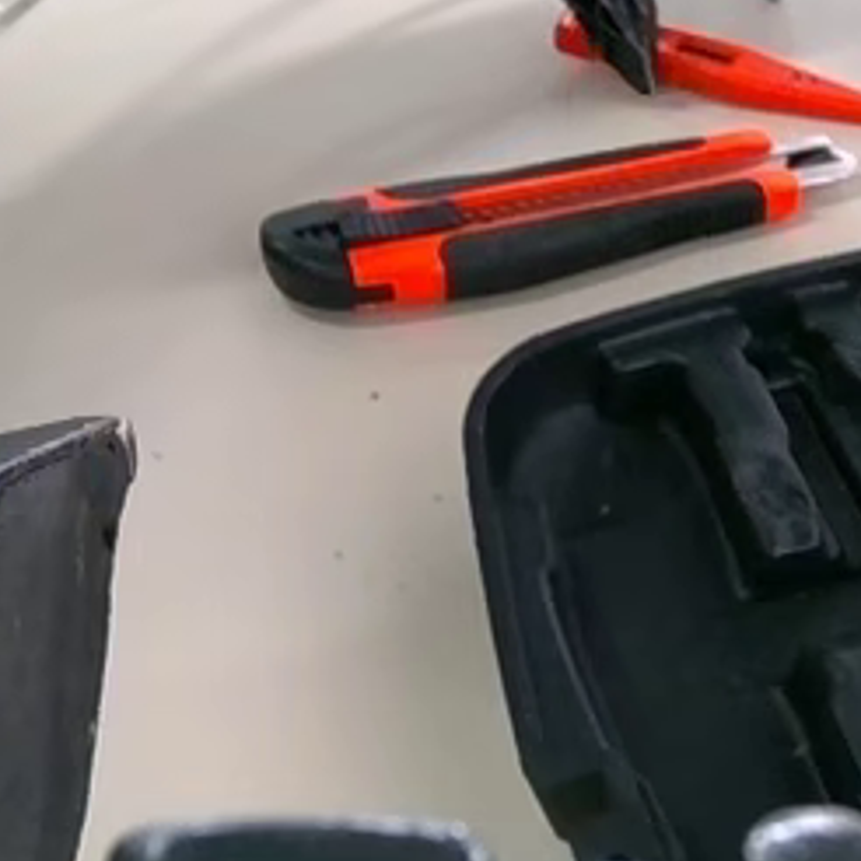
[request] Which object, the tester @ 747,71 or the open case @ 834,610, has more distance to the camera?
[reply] The tester
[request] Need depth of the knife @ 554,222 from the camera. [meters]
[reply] 0.350 m
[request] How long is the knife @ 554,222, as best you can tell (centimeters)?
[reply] 15.3 cm
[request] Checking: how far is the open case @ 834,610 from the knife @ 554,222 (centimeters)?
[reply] 12.7 cm
